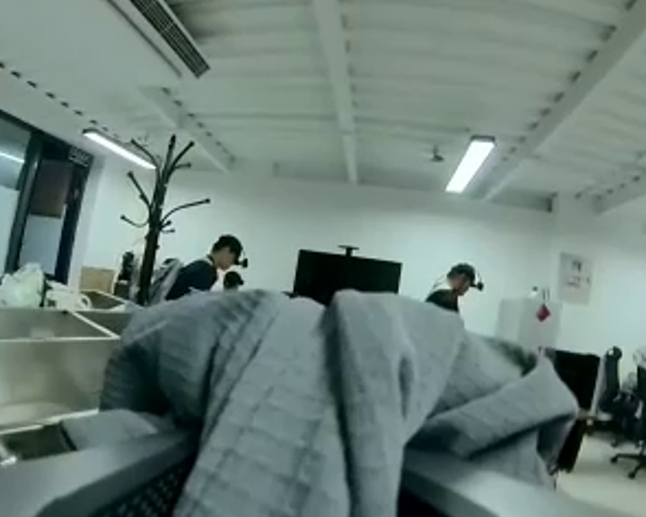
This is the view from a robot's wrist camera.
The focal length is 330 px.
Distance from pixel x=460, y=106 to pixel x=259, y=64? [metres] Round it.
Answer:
Approximately 1.80 metres.
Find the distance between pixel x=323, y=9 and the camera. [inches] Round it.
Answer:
Approximately 71 inches.
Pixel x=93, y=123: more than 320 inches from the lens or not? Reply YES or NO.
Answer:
NO.
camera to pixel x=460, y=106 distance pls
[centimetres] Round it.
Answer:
Approximately 276 centimetres.
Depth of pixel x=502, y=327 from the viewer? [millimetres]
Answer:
Approximately 3582 millimetres.
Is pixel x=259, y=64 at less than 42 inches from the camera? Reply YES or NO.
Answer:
NO.
